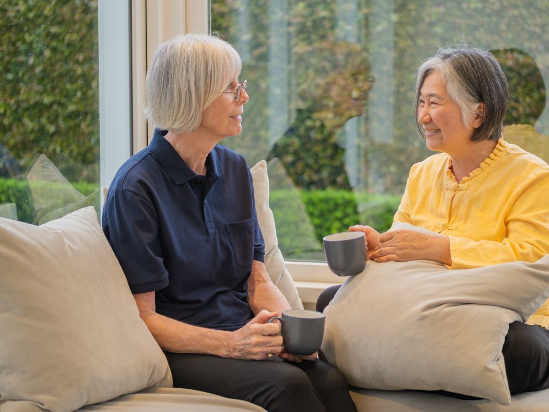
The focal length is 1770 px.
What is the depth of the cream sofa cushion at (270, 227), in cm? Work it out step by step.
Edge pixels: (256, 163), (292, 309)
Physical size ≈ 33.5 cm
Size in pixels = √((292 - 256)² + (309 - 163)²) = 150 px
Distance = focal length · physical size / size in pixels = 1770 · 33.5 / 150 = 395.3 cm
